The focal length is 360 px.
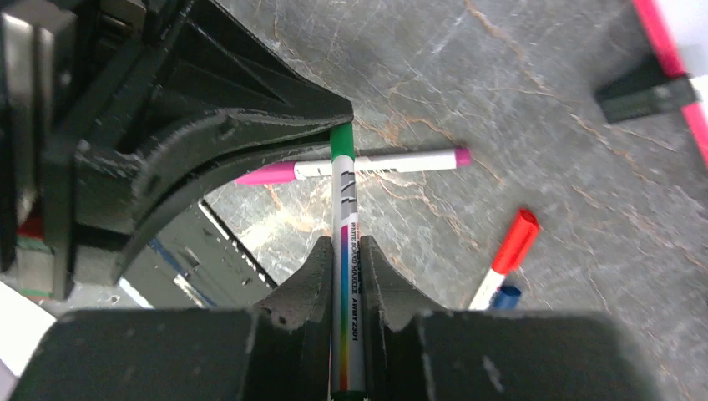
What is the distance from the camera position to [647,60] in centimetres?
16.3

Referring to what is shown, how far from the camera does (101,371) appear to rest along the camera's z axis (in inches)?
1.23

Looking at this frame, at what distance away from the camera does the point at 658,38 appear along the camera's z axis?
0.143 m

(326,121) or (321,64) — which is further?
(321,64)

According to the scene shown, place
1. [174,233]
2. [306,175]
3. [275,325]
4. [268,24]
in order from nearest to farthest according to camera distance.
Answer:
[275,325]
[268,24]
[306,175]
[174,233]

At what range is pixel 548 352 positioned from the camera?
0.032 m

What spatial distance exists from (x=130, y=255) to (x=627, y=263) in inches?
9.87

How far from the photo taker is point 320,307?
80 millimetres

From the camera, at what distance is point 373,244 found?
0.131 m

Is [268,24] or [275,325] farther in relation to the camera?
[268,24]

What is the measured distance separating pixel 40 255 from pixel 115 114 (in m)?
0.041

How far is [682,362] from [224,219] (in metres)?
0.320

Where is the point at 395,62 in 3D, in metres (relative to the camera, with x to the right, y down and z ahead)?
(0.022, -0.072, 0.186)

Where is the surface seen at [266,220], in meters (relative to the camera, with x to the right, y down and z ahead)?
(-0.059, 0.013, 0.248)

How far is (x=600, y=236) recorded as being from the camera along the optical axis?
20.6 cm

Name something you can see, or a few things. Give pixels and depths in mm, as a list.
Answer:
- green marker (345, 214): 139 mm

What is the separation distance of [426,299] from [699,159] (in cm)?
18.8

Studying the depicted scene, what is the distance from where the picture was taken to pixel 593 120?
0.180 m
